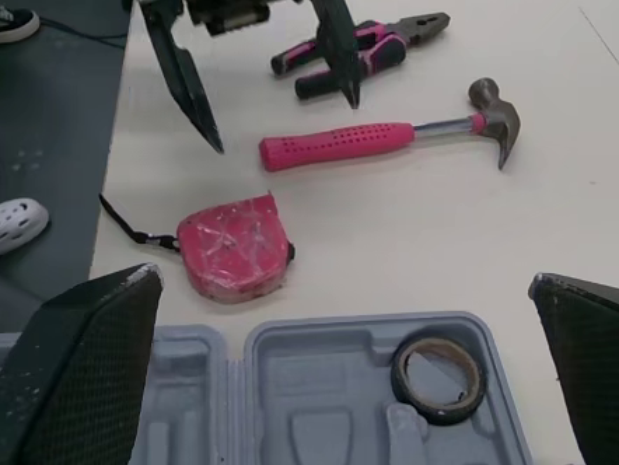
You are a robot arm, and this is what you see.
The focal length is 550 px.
In this image, the depth of the black tape roll is roughly 266 mm.
To grasp the black tape roll, the gripper must open about 44 mm.
The distance between the camera and the pliers comes out to 407 mm.
The pliers at (384, 44) lie at a distance from the black tape roll at (434, 342) of about 244 mm.
